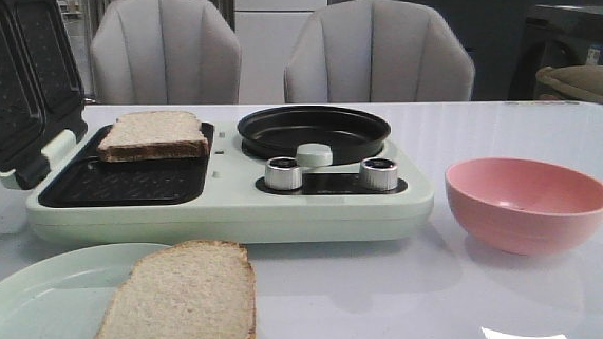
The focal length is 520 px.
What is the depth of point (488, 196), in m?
0.527
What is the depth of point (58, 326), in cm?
36.6
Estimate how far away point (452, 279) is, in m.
0.433
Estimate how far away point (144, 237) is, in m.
0.430
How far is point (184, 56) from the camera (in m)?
1.794
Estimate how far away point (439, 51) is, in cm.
133.6
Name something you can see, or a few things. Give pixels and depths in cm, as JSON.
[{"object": "pink bowl", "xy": [516, 205], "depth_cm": 51.9}, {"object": "beige cushion basket", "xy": [584, 81], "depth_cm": 155.9}]
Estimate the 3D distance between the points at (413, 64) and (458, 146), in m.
0.701
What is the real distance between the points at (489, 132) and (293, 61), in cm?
64.3
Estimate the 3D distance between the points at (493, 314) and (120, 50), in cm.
158.7
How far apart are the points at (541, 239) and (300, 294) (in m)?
0.196
